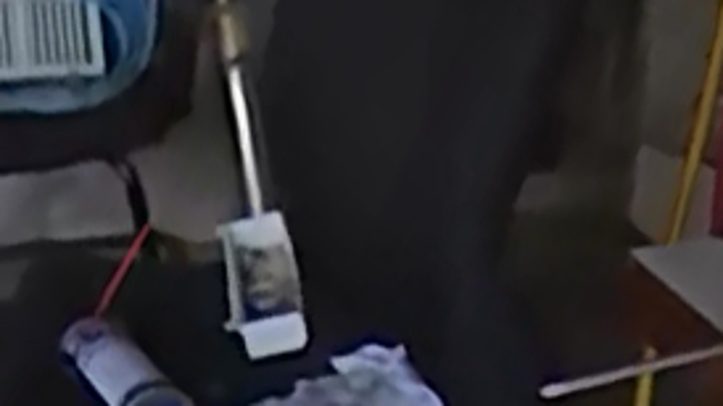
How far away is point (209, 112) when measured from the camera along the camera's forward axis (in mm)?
2356

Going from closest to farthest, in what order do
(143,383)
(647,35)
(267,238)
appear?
(143,383), (647,35), (267,238)

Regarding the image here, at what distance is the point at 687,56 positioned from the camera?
114.1 cm

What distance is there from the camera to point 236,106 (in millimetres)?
2342

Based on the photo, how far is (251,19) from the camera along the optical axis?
2.364 metres

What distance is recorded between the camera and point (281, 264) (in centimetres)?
131.0

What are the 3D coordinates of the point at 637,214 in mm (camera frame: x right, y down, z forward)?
(227, 10, 1254)

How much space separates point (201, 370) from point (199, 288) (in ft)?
0.297

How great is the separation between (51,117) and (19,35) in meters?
0.169

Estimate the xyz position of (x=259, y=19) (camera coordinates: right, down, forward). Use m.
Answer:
(-0.154, -0.280, 2.363)

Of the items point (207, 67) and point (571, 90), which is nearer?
point (571, 90)

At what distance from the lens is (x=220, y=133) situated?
232.8cm

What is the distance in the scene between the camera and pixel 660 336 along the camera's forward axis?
77.2cm

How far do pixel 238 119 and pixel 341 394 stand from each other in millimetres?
1281

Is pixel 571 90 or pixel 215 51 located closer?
pixel 571 90

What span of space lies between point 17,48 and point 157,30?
0.222m

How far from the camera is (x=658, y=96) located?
1182mm

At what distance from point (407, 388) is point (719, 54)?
1.099ft

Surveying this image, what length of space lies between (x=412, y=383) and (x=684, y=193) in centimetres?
27.6

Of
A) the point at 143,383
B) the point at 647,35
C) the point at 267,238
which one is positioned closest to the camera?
the point at 143,383

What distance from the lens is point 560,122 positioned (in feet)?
4.207

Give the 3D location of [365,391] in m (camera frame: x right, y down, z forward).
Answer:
(0.003, 0.135, 1.096)

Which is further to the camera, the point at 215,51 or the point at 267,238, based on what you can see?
the point at 215,51
